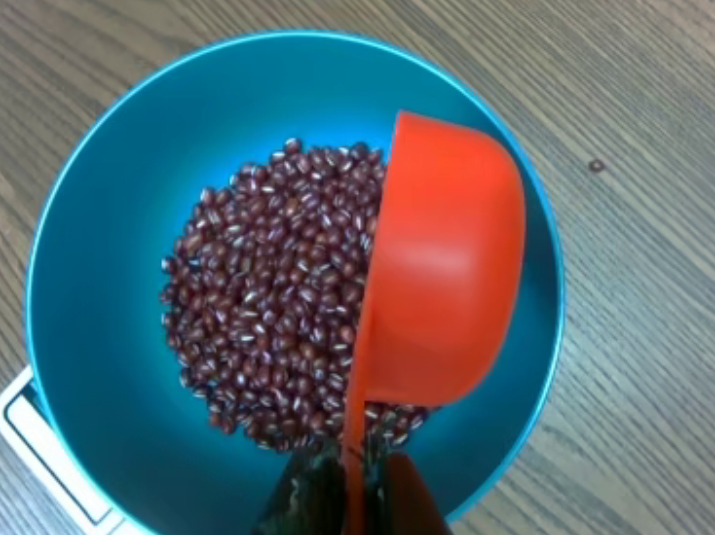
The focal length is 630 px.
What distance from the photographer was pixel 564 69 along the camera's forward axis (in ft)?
0.975

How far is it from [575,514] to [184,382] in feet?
0.577

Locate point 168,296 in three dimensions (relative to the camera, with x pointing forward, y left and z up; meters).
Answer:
(0.248, 0.073, -0.011)

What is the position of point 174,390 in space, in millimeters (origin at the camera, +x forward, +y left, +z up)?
(242, 69, -46)

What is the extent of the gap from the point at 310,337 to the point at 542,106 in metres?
0.159

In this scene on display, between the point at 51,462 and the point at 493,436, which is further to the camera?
the point at 51,462

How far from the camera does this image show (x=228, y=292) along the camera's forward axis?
0.244 m

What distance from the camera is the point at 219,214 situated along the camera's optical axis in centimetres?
25.2

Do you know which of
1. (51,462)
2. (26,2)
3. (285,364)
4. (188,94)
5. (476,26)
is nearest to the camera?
(188,94)

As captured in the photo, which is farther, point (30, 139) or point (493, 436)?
point (30, 139)

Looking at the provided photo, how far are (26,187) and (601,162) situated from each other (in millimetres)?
279

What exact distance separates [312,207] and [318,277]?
2.8 cm

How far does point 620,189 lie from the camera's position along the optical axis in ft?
0.946

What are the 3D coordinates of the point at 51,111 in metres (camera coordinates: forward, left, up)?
(0.318, 0.154, 0.078)

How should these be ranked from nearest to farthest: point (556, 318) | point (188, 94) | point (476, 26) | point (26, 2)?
point (556, 318) < point (188, 94) < point (476, 26) < point (26, 2)

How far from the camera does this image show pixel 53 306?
0.207 metres

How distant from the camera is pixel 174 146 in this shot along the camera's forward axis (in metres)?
0.233

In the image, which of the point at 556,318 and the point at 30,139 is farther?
the point at 30,139

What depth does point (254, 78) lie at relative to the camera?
220 mm

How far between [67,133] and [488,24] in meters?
0.215

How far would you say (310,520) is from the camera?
7.0cm

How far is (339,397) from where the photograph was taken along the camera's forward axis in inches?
9.27
